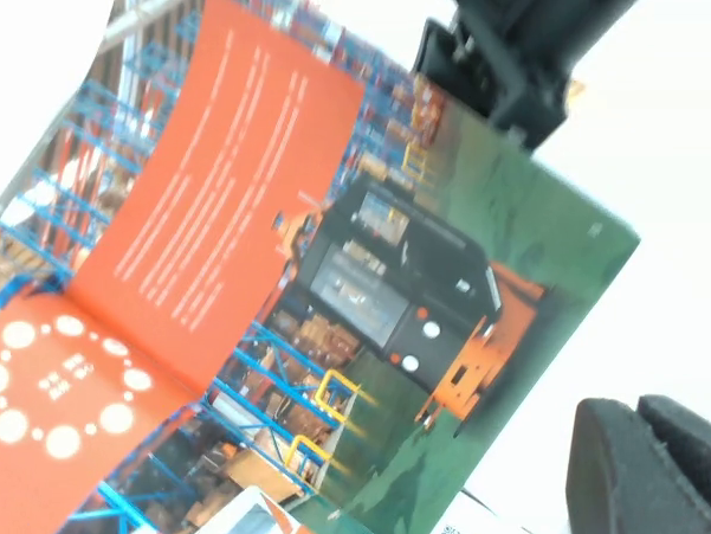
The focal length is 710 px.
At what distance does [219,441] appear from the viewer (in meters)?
0.344

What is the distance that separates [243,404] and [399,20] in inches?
9.28

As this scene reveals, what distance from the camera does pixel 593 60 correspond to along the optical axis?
40.1cm

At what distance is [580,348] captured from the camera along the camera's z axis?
1.180 feet

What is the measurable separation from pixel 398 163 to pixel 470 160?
36 mm

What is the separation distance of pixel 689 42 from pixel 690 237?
0.370ft

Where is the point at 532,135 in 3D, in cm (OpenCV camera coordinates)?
(7.2, -5.4, 29.3)

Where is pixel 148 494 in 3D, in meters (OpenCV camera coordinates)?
(-0.091, 0.100, 0.314)

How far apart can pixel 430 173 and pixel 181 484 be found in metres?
0.179

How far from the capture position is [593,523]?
3.89 inches

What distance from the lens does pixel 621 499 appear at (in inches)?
3.19

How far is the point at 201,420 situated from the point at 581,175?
0.233 metres

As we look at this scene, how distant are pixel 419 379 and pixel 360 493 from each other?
0.061m

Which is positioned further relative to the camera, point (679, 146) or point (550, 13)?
point (679, 146)

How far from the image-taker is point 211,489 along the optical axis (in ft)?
1.063

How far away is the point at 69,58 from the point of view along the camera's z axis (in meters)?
0.383

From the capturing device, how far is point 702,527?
2.93 inches

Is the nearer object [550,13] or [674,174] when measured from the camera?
[550,13]

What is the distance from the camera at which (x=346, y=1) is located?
0.425 metres

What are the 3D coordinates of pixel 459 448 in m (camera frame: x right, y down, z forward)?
(0.050, 0.087, 0.344)

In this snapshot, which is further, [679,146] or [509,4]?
[679,146]
